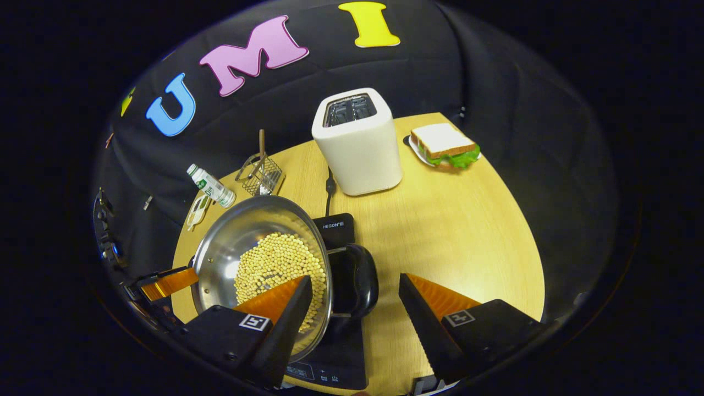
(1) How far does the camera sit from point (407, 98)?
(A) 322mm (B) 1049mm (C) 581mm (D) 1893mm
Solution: C
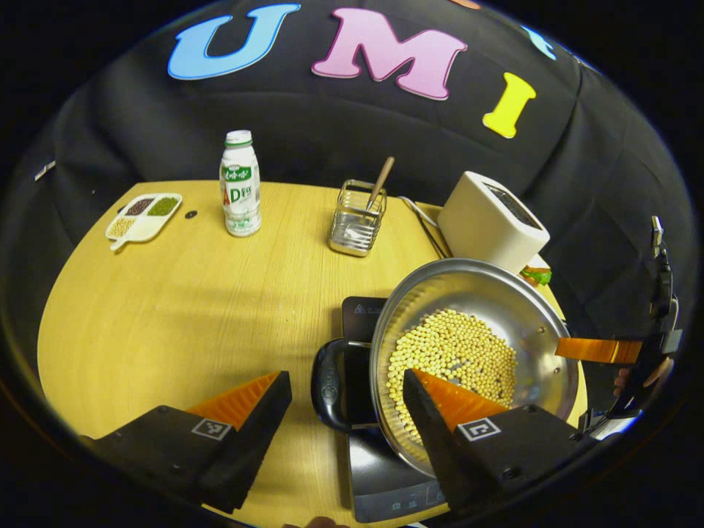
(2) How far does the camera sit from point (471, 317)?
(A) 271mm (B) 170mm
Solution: A
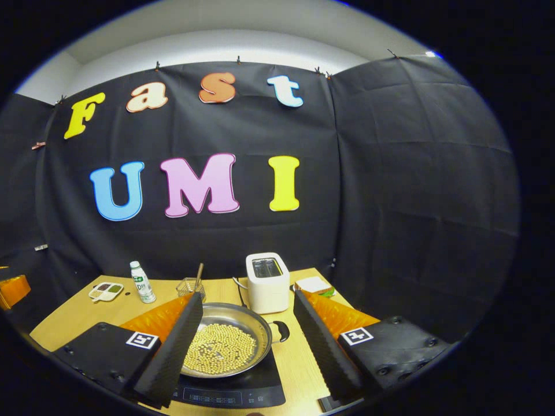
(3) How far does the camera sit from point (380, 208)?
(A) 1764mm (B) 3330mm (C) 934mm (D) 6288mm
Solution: C
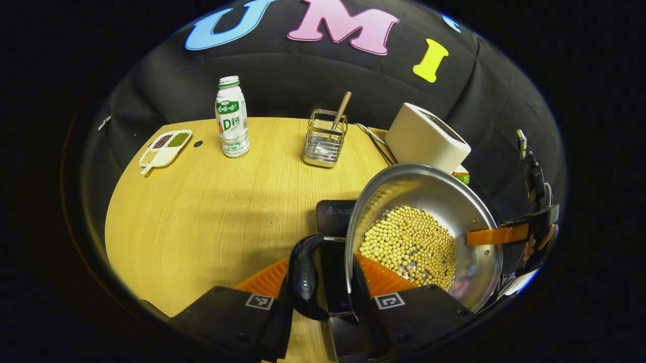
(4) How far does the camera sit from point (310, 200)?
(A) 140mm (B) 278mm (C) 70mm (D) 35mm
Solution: B
